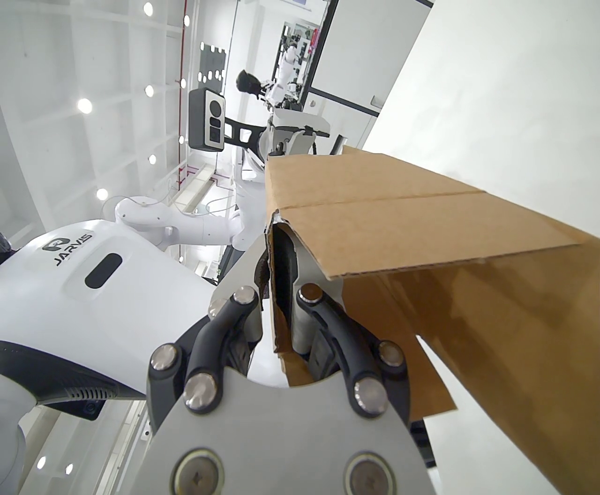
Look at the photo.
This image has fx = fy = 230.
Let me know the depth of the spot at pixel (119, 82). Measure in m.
~4.54 metres
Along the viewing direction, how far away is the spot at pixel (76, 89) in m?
~3.63 metres
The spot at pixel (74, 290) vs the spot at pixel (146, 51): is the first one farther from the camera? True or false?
false
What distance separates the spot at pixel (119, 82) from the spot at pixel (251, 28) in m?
~4.15 metres
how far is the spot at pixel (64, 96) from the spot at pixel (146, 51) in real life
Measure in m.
~2.61 metres
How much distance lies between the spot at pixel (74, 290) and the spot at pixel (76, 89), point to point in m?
~5.52 metres
